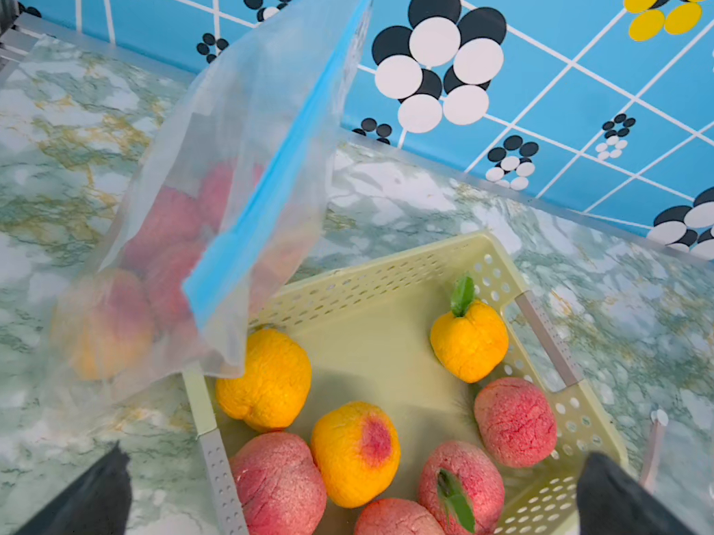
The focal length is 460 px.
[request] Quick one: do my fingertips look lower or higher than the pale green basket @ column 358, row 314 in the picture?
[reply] lower
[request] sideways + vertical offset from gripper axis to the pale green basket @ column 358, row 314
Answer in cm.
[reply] 1.3 to the right, 18.4 down
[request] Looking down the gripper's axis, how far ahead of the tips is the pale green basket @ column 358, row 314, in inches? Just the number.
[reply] 11.3
